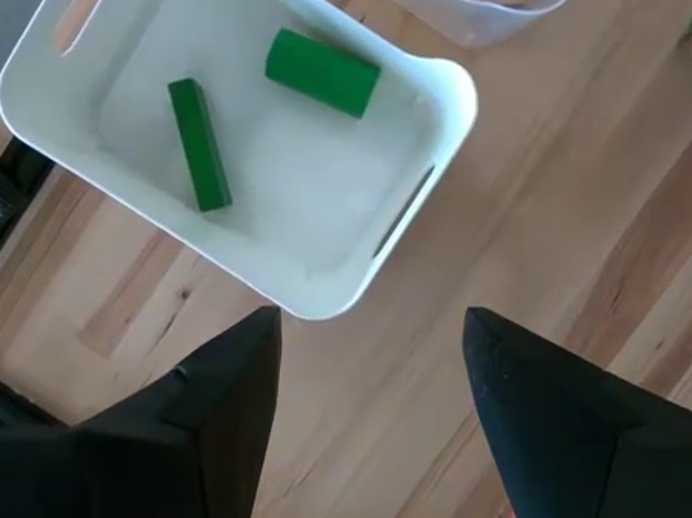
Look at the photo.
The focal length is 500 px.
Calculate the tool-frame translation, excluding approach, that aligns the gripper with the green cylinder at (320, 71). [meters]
0.019 meters left, 0.052 meters up.
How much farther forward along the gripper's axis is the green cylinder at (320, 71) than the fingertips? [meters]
0.200 meters.
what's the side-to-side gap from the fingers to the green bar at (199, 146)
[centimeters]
8.8 centimeters left.
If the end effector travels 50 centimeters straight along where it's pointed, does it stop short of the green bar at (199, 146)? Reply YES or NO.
NO.
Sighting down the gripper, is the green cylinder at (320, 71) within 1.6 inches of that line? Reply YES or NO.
NO.
